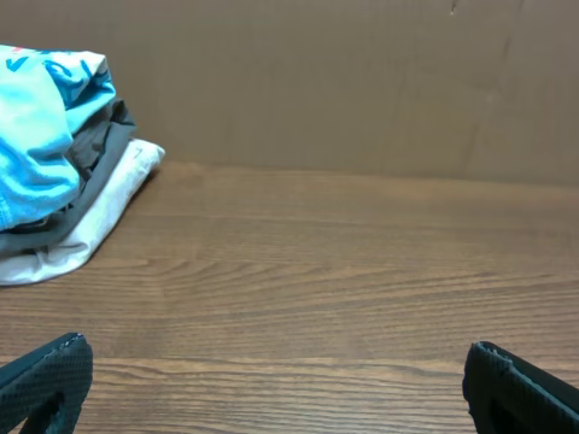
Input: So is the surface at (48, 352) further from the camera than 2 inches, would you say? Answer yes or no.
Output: Yes
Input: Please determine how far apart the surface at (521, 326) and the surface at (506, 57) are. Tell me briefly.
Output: Around 16.0 inches, point to point.
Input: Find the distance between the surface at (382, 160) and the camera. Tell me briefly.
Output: Estimated at 25.2 inches.
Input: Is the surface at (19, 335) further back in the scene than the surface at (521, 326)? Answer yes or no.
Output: No
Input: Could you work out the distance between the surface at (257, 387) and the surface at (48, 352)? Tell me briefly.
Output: roughly 8.8 inches
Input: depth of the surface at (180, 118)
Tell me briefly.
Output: Approximately 22.5 inches.
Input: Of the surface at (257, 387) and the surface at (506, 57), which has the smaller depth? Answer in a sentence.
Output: It looks like the surface at (257, 387) is nearer.
